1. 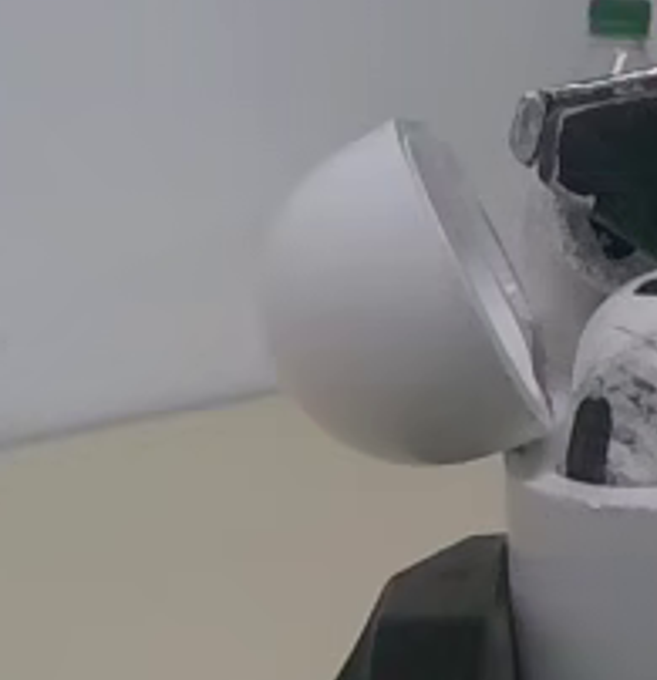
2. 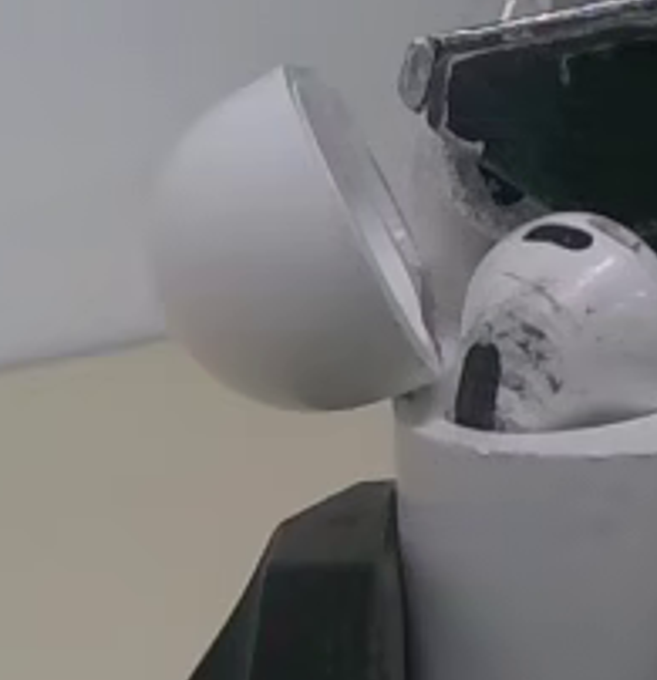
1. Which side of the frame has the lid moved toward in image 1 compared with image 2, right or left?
Right
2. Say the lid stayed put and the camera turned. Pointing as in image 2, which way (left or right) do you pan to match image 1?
Left
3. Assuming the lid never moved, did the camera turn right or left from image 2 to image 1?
Left
